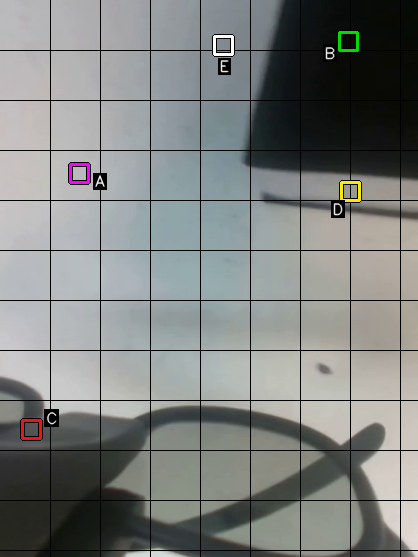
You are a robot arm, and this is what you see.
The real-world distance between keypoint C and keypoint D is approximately 123 millimetres.
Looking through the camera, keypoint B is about 148 millimetres away.
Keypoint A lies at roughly 209 millimetres from the camera.
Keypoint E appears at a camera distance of 198 millimetres.
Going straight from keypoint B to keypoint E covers 63 millimetres.
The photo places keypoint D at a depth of 175 millimetres.
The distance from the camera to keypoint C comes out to 105 millimetres.
